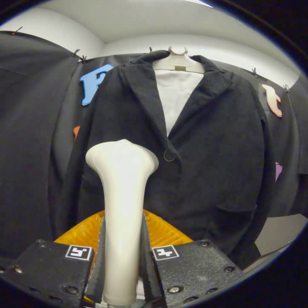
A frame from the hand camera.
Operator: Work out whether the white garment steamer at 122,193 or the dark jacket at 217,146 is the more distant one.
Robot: the dark jacket
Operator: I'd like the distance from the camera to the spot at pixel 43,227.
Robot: 58.6 centimetres
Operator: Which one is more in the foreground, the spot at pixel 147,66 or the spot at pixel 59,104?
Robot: the spot at pixel 147,66
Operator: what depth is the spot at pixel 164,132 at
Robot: 21.1 centimetres
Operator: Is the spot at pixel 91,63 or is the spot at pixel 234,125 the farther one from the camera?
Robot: the spot at pixel 91,63
